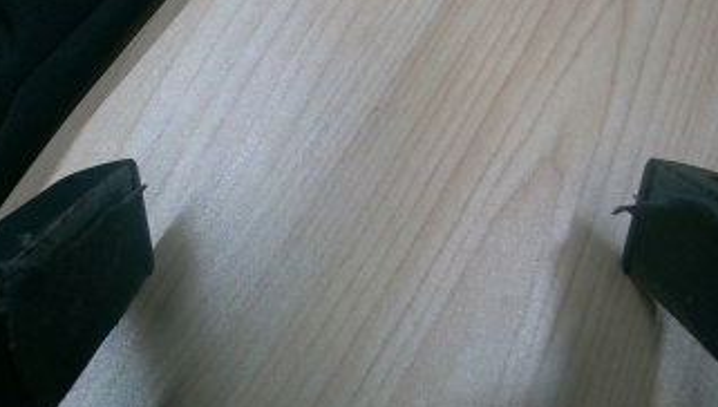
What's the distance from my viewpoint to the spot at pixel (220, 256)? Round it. 10 centimetres
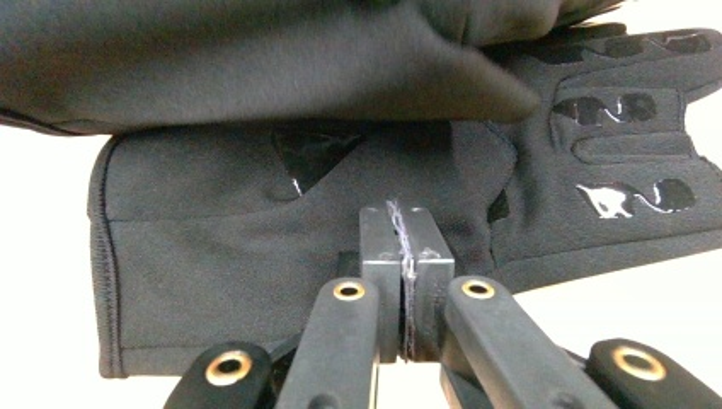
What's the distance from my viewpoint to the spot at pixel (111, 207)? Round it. 12 centimetres
